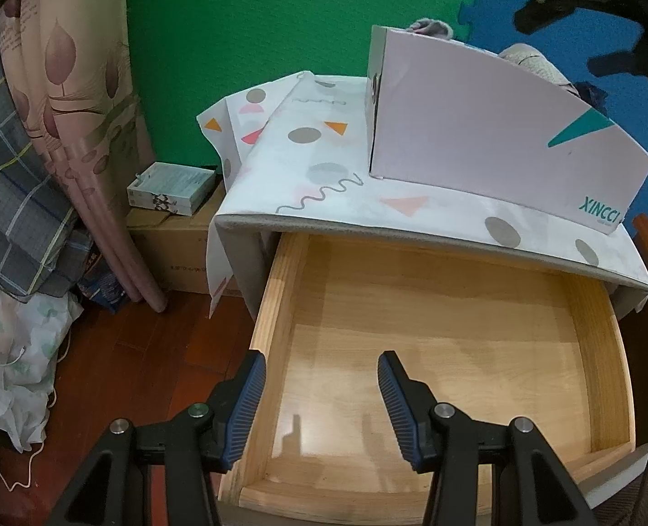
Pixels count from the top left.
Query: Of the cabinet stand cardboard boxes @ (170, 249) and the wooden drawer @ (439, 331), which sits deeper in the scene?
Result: The cabinet stand cardboard boxes
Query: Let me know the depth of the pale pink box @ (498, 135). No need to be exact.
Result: 154 millimeters
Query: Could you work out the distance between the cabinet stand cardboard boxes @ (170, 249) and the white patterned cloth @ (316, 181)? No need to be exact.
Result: 452 millimeters
